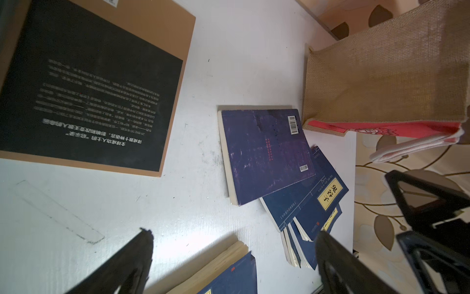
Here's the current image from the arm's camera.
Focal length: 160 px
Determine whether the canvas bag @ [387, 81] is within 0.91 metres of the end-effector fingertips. Yes.
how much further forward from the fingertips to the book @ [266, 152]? 0.200 metres.
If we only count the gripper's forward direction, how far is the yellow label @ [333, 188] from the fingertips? 0.254 metres.
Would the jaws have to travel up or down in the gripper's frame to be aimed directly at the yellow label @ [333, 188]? Down.
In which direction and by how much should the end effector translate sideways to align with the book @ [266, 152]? 0.060 metres to the right.
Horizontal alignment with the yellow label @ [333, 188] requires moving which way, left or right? Right.
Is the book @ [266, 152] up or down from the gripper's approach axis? Down.
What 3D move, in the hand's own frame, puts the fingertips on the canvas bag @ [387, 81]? 0.276 metres to the right; 0.053 metres up; 0.249 metres forward.
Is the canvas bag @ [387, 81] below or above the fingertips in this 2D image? Above.
